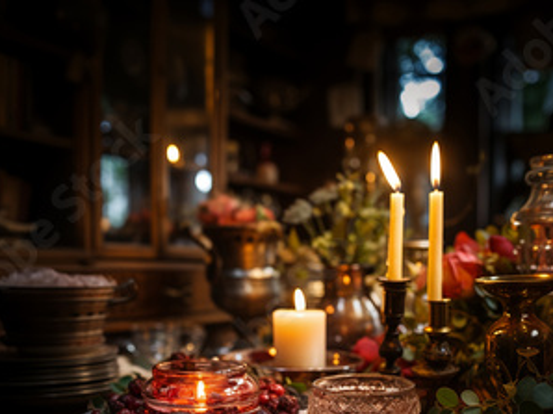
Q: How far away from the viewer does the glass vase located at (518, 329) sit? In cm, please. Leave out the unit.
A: 76.8
